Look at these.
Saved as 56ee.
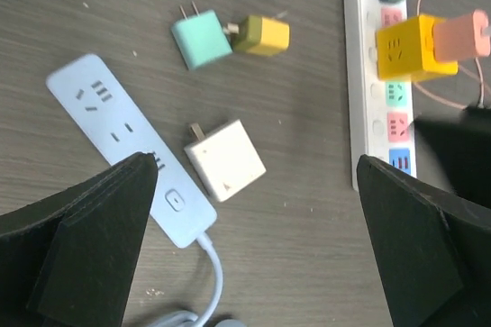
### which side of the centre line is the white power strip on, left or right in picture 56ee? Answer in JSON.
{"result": "left"}

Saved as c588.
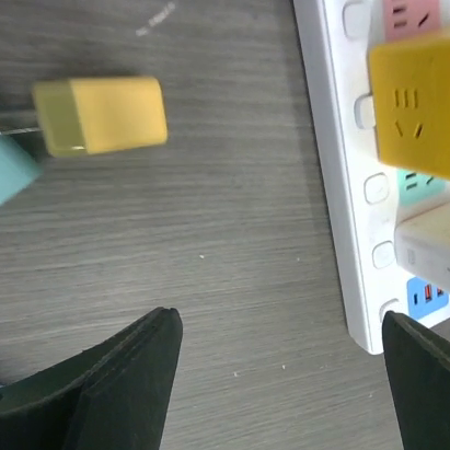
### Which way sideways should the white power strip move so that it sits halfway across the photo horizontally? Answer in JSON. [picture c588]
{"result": "left"}

